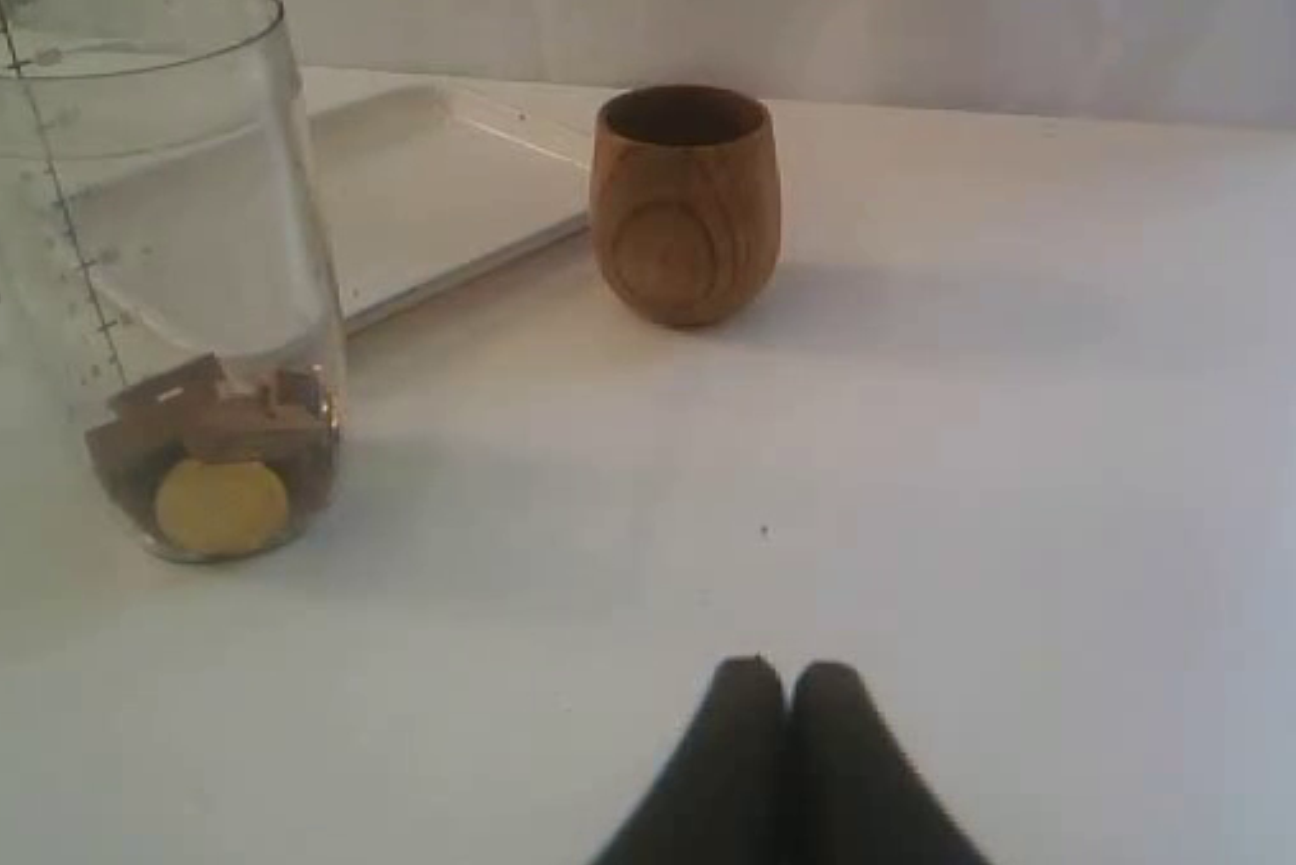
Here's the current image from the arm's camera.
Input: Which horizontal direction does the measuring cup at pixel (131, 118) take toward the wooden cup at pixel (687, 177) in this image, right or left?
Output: Right
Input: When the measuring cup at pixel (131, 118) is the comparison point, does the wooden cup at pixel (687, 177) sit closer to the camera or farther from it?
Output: Farther
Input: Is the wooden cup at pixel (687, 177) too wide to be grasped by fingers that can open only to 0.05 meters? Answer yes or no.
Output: Yes
